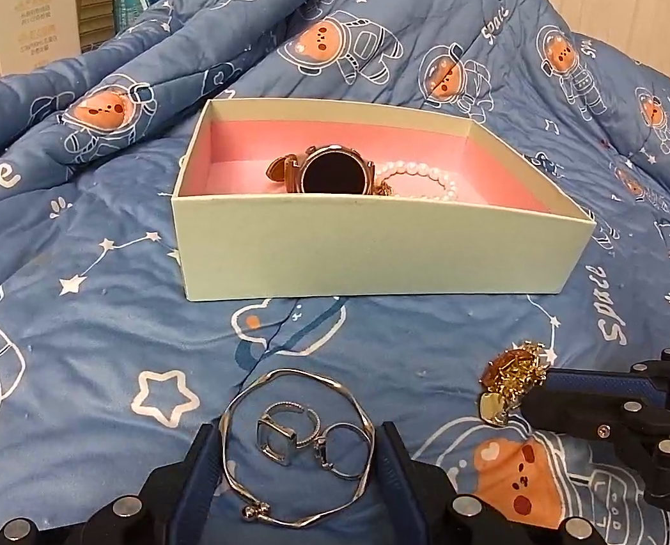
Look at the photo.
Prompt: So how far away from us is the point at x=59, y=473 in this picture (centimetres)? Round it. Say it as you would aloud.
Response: eight centimetres

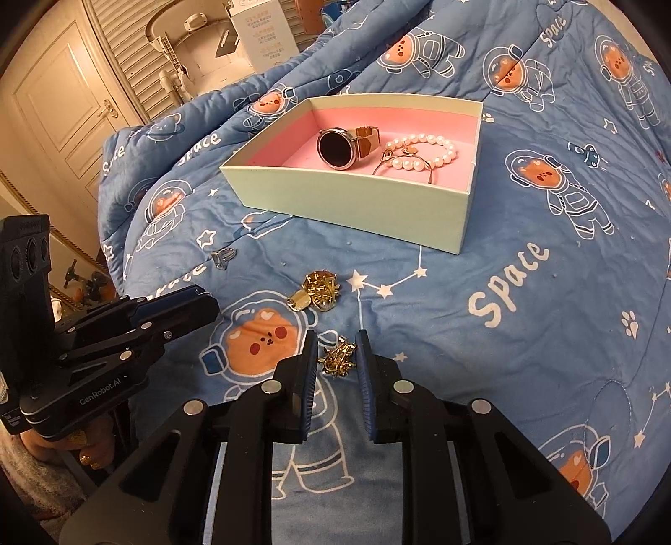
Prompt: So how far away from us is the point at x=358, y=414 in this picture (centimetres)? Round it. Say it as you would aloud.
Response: eleven centimetres

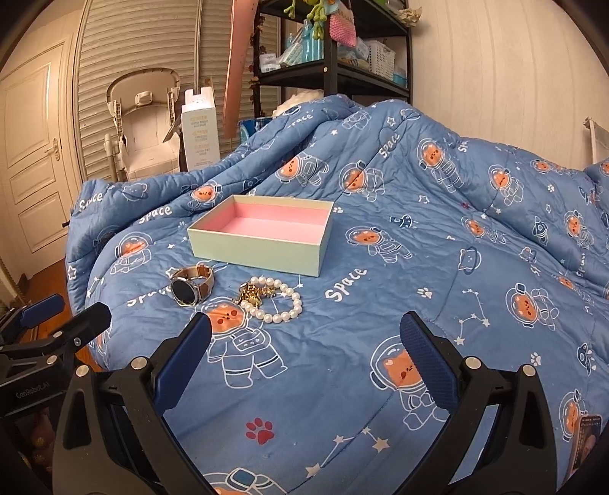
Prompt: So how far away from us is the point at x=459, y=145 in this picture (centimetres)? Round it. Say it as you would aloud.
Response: forty-seven centimetres

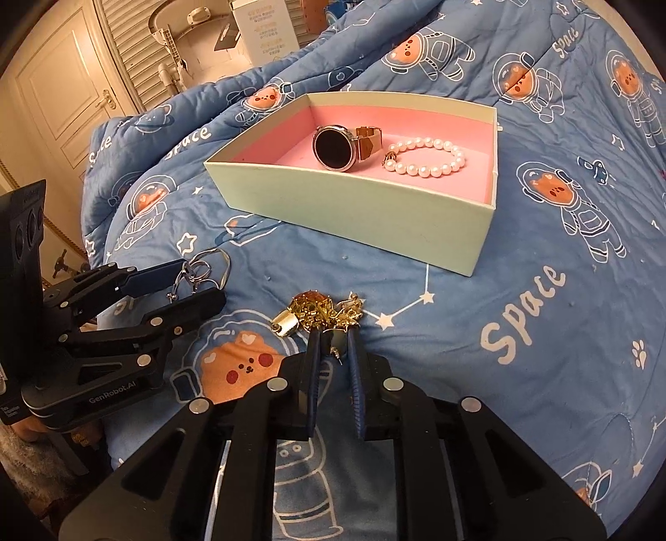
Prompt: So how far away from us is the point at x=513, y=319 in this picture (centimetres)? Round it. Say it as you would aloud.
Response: ten centimetres

